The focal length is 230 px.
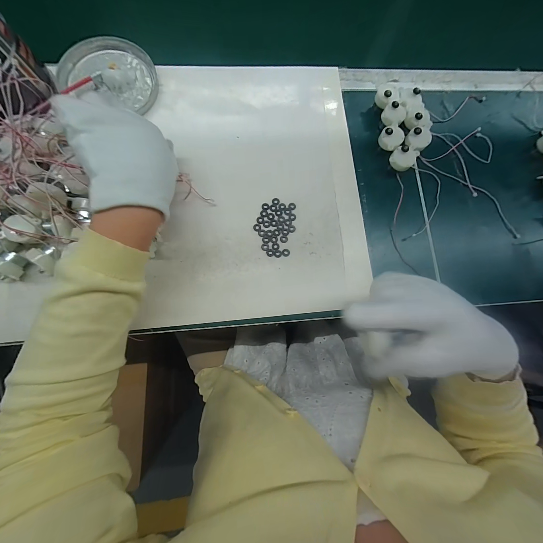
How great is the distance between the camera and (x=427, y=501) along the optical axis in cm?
16.2

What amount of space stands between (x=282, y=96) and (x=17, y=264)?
1.356 feet

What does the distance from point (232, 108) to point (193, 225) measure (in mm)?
191

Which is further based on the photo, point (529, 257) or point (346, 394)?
point (529, 257)

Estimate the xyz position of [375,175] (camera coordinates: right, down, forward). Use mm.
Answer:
(156, -144, 341)

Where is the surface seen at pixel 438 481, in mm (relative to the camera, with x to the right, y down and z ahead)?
(127, 160, 174)

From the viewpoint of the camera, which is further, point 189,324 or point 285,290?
point 285,290

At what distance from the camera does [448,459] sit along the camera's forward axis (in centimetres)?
19.4

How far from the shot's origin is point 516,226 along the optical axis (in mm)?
338

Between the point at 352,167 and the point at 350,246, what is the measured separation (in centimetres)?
12.2

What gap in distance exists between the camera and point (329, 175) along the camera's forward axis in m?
0.334

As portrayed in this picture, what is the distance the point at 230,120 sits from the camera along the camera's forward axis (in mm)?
336

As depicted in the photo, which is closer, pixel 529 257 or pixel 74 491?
pixel 74 491

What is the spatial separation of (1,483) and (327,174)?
0.434m

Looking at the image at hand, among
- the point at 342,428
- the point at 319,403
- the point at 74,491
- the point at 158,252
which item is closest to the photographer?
the point at 74,491

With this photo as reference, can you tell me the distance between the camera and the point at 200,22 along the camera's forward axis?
29.11 inches

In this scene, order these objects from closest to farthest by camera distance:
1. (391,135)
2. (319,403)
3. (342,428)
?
(342,428), (319,403), (391,135)

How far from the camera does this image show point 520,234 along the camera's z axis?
1.094ft

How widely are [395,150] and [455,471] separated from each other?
358 millimetres

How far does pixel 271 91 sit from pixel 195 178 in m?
0.188

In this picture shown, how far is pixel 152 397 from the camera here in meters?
0.508

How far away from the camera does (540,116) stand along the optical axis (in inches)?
14.36

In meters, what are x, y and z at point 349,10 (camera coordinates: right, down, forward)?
(0.238, -0.799, 0.698)
